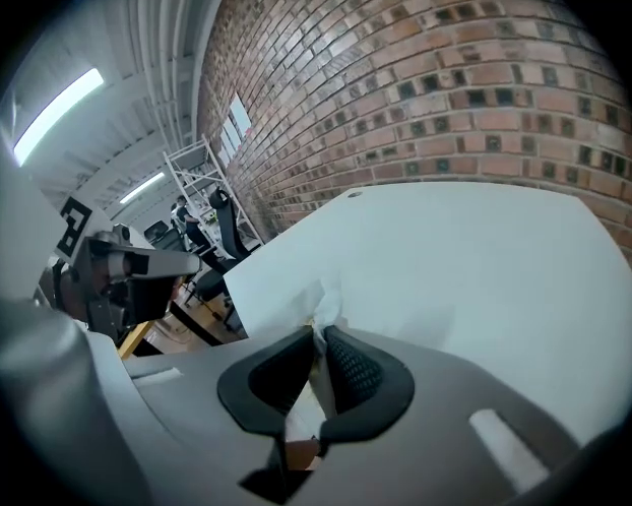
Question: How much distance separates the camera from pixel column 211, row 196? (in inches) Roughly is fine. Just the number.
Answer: 46

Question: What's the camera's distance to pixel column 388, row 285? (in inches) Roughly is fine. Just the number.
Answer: 7

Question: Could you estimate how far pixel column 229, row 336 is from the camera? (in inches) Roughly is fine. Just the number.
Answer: 48

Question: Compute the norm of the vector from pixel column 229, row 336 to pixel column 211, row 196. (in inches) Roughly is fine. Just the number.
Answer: 51

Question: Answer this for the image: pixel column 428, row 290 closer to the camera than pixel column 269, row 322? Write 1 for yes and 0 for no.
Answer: 1

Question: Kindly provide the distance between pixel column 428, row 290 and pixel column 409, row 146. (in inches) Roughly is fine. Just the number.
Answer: 18

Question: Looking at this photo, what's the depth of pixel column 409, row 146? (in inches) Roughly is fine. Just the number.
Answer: 15

